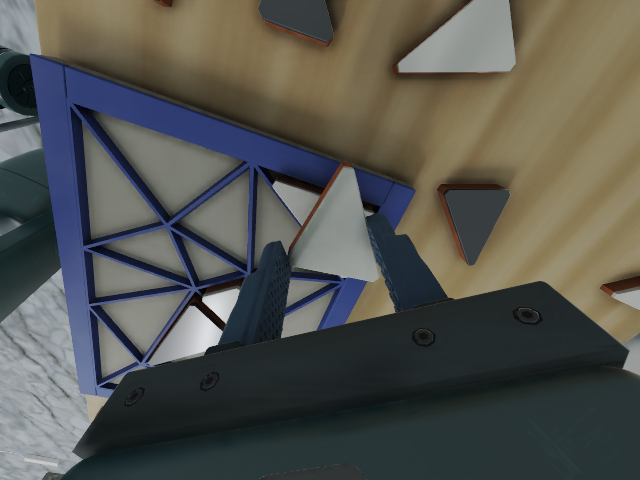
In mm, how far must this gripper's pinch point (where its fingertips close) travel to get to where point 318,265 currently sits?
14

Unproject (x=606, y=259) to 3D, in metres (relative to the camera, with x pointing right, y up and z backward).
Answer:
(0.263, -0.018, -0.240)

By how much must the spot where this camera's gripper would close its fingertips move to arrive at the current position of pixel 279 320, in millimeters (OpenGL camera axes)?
(-22, -34, 37)

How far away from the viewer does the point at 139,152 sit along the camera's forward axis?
0.585 feet

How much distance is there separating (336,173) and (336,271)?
57 mm

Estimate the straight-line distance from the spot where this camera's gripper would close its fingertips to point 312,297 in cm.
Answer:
9.7

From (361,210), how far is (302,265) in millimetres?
47

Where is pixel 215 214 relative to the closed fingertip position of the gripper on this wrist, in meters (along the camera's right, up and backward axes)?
(-0.084, 0.021, -0.048)

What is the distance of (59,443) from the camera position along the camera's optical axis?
2.02 m

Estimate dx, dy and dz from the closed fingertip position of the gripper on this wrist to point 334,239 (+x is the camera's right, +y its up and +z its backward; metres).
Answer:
(0.004, 0.002, 0.007)

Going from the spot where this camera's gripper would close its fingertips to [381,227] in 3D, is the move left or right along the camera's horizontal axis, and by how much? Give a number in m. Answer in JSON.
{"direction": "right", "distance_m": 0.026}

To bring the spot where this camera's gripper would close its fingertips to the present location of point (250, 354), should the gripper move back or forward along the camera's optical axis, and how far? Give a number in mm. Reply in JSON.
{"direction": "back", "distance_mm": 87}

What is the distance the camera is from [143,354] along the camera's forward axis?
0.905 ft

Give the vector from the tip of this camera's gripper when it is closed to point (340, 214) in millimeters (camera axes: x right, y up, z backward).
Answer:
(7, 15, 14)

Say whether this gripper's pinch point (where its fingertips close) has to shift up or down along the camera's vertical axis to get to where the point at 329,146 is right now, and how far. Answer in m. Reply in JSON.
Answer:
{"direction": "up", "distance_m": 0.070}

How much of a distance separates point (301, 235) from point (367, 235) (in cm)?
3.7

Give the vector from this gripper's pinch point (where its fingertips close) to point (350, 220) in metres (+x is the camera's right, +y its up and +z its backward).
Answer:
(0.012, 0.012, 0.012)

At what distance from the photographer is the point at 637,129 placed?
18.7 centimetres

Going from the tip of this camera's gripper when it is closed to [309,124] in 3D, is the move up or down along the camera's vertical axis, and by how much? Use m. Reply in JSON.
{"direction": "up", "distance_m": 0.083}

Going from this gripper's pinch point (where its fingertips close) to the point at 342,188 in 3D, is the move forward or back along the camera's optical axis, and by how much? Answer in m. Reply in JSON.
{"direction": "back", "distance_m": 0.020}
